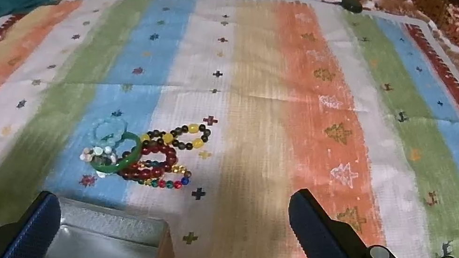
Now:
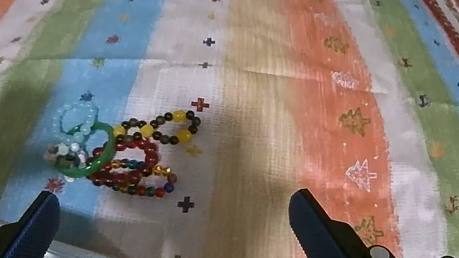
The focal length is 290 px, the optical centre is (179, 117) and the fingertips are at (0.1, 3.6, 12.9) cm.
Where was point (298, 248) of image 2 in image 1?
[296, 240]
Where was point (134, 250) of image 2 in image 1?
[155, 228]
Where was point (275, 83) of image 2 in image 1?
[271, 104]
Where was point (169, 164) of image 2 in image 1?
[185, 164]
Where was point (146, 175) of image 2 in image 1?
[167, 171]
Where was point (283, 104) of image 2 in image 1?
[278, 120]
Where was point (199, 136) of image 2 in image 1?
[209, 143]
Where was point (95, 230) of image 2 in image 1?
[123, 213]
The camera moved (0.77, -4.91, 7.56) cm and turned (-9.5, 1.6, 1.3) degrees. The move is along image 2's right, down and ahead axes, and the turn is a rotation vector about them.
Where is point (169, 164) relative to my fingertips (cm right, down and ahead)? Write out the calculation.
Same point in image 1: (185, 164)
Lens distortion: small
Corrected for the turn = (185, 164) rotated by (9.5, -1.6, -1.3) degrees = (177, 115)
Shift in y = 115 - 164 = -49 px
Pixels from centre = 115 - 117 = -2 px
Depth = (focal length * move down - pixels from centre * move ahead) / shift = (290 * (-4.91) - (-2) * 7.56) / (-49) = (-1423.9 - (-15.12)) / (-49) = -1408.78 / (-49) = 28.8 cm
Right of the camera = (x - centre x) * depth / focal length = (169 - 179) * 28.8 / 290 = -1.0 cm
Down from the camera = (y - centre y) * depth / focal length = (164 - 117) * 28.8 / 290 = 4.7 cm
From the fingertips = (right, down, depth) - fingertips = (-1.0, 4.7, 28.8) - (0.1, 3.6, 12.9) = (-1.1, 1.1, 15.9) cm
Would closing now pinch that exact spot? no
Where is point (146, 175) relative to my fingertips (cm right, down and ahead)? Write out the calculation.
Same point in image 1: (167, 171)
Lens distortion: small
Corrected for the turn = (167, 171) rotated by (9.5, -1.6, -1.3) degrees = (160, 123)
Shift in y = 123 - 175 = -52 px
Pixels from centre = 123 - 117 = 6 px
Depth = (focal length * move down - pixels from centre * move ahead) / shift = (290 * (-4.91) - 6 * 7.56) / (-52) = (-1423.9 - 45.36) / (-52) = -1469.26 / (-52) = 28.3 cm
Right of the camera ≈ -3.2 cm
Down from the camera ≈ 5.9 cm
From the fingertips = (right, down, depth) - fingertips = (-3.2, 5.9, 28.3) - (0.1, 3.6, 12.9) = (-3.3, 2.3, 15.4) cm
Would closing now pinch that exact spot? no
